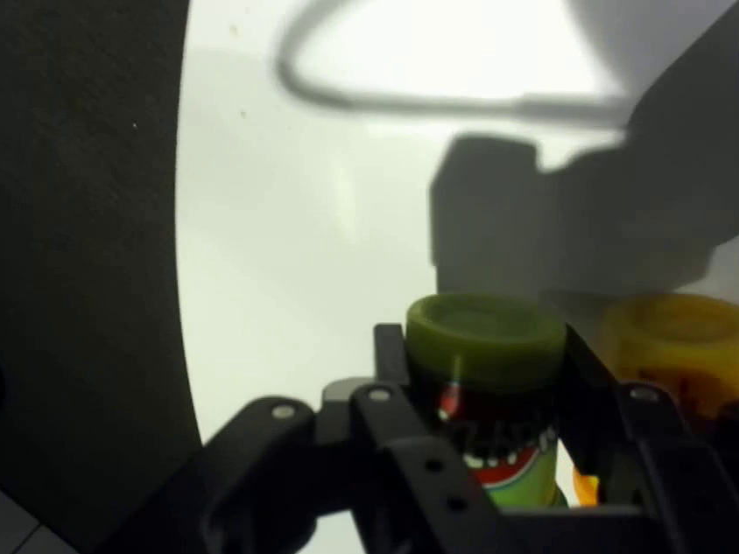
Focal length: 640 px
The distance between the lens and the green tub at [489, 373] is 14.4 cm.
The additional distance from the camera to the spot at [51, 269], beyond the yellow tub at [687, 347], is 117.5 cm.
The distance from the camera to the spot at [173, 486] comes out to 9.8 cm.
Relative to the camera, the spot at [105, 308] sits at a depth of 133.7 cm.
